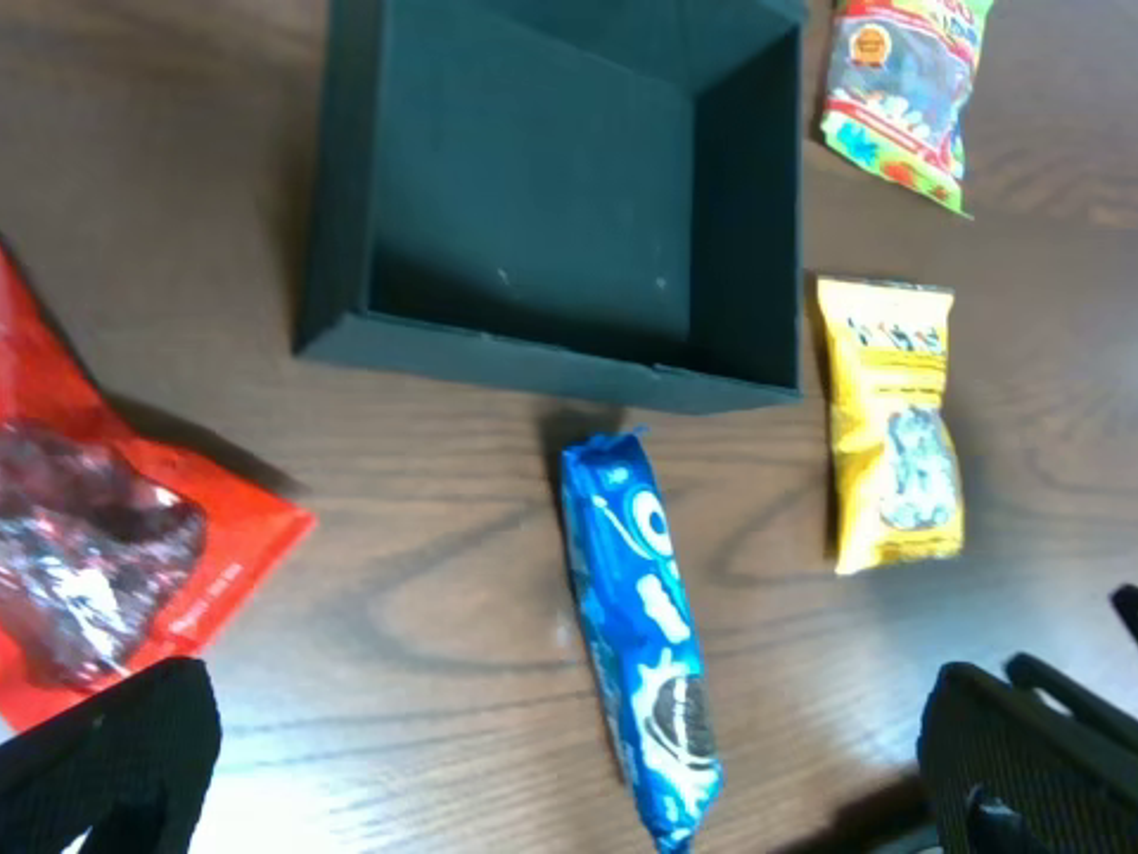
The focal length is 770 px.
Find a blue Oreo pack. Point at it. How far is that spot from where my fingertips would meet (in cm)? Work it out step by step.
Where the fingertips would meet: pixel (555, 700), depth ≈ 9.5 cm
Blue Oreo pack: pixel (643, 629), depth ≈ 33.3 cm
Forward = object depth - fingertip depth = 33.3 - 9.5 = 23.8 cm
Right of the fingertips ≈ 3.6 cm
Down from the fingertips ≈ 5.4 cm
Total distance = √(forward² + right² + down²) = √(23.8² + 3.6² + 5.4²) = 24.7 cm
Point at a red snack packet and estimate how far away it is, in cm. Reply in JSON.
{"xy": [3, 513], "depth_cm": 22.0}
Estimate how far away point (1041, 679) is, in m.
0.346
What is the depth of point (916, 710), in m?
0.478
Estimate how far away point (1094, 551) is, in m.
0.604
